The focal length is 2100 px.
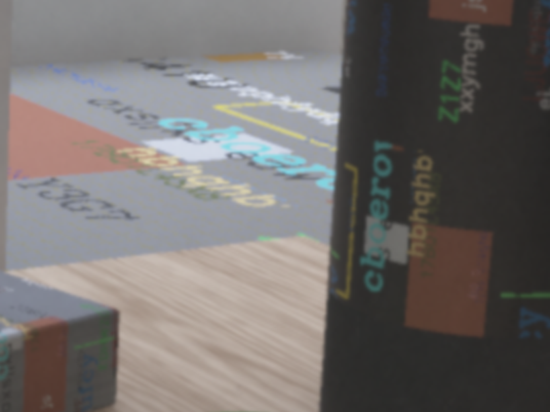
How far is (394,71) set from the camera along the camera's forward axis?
49.9cm

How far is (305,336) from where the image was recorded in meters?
0.631

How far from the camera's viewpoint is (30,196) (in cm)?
78.5

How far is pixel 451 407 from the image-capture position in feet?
1.667

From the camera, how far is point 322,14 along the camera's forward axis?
1.147 metres

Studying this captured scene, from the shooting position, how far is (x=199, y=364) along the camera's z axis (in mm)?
599

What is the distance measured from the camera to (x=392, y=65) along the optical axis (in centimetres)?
49.9

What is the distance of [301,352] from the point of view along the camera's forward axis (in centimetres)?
61.5
